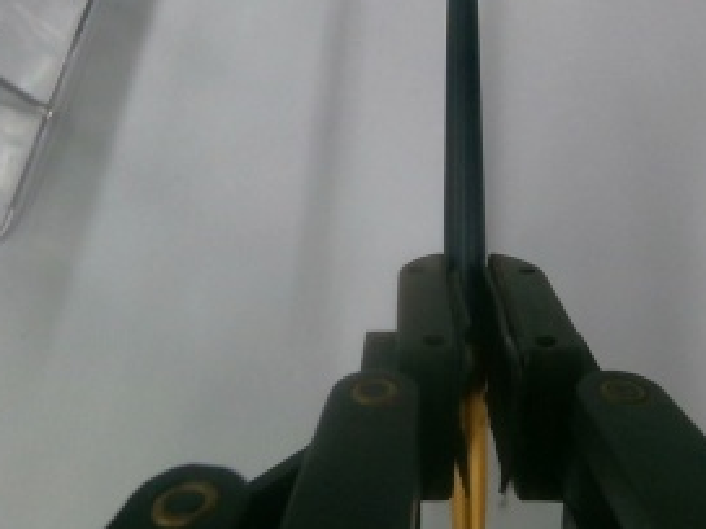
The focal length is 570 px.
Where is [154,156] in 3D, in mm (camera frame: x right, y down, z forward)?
(-58, -32, 173)

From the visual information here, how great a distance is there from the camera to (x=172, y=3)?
178 millimetres

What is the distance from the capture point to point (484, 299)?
0.312 feet

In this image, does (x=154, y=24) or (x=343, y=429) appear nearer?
(x=343, y=429)

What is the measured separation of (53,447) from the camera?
0.543ft

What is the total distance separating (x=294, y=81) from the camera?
172 mm

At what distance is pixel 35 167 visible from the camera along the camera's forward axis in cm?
17.5

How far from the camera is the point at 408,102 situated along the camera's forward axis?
6.65 inches

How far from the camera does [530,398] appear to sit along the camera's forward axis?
0.074 m

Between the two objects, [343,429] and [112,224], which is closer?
[343,429]

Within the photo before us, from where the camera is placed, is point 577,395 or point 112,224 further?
point 112,224

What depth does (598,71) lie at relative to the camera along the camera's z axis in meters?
0.165

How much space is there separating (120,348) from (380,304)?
0.245ft

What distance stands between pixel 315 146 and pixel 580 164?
7.9 cm

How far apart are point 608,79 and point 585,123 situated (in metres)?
0.016

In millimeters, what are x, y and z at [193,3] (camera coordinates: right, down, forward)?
(-48, -80, 178)

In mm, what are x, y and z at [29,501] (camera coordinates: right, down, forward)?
(-88, 66, 164)

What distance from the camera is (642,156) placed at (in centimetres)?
16.2

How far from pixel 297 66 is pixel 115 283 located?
8.3 centimetres

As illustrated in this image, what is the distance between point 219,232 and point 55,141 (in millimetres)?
56

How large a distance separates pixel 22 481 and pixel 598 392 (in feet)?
0.531
